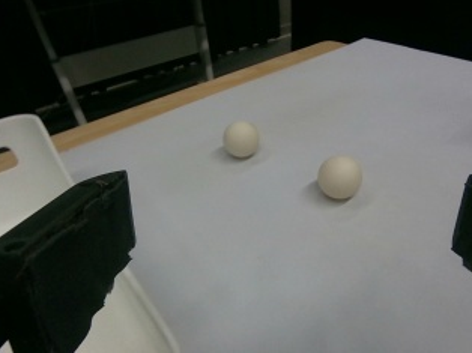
Could you tell me the width of the white ball at (338, 179)? Reply in plain English.
The white ball at (338, 179): about 1.5 inches.
Could you estimate how far the white ball at (338, 179) is from the camera? Reply in plain English.
The camera is 11.0 inches from the white ball at (338, 179).
